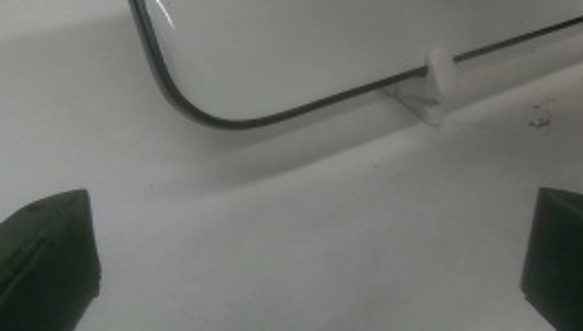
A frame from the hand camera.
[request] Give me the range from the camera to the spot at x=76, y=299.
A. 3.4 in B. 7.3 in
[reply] A.
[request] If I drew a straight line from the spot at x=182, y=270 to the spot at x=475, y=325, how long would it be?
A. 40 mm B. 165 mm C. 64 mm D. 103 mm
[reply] D.
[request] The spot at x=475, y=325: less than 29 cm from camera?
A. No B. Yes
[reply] B.
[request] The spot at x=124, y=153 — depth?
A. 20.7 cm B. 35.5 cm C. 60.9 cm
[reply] A.
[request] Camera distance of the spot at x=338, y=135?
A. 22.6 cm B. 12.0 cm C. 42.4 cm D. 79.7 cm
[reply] A.
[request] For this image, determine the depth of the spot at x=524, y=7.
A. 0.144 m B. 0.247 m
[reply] B.
